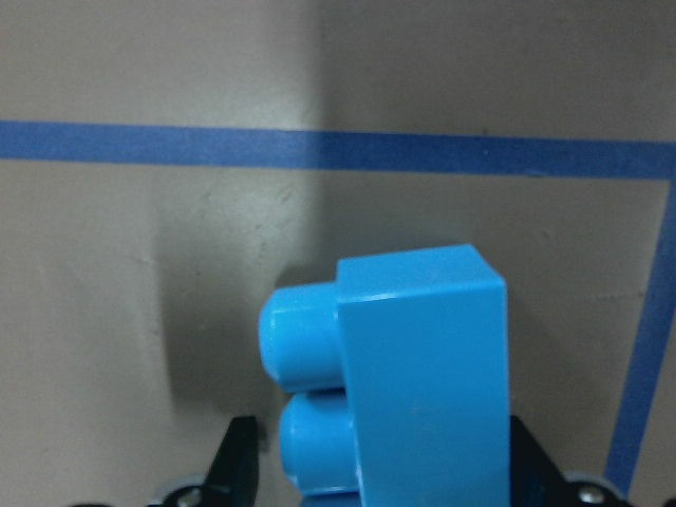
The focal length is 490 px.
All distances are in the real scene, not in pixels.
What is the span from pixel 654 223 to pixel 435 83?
0.07 meters

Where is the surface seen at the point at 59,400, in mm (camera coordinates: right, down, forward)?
(-90, 46, 154)

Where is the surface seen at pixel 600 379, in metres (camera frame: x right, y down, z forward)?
(0.075, 0.038, 0.146)

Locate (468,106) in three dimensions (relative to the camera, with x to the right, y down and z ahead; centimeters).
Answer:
(3.0, -3.6, 12.1)

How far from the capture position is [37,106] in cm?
12.3

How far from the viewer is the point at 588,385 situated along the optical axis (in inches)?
5.76

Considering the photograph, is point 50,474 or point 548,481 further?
point 50,474

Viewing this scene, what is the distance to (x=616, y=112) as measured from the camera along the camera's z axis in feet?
0.40

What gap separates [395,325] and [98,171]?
8.8 cm

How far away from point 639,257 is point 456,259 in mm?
55

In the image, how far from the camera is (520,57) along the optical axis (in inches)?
4.62

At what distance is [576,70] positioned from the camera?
0.389 feet

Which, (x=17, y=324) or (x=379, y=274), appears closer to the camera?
(x=379, y=274)

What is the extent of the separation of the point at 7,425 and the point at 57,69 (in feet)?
0.37

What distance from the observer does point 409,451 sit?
0.12m

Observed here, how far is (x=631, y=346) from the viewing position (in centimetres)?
14.3

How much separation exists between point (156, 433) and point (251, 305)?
5.6cm

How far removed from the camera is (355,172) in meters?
0.13

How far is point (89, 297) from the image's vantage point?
0.14m

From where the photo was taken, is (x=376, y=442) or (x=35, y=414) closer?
(x=376, y=442)
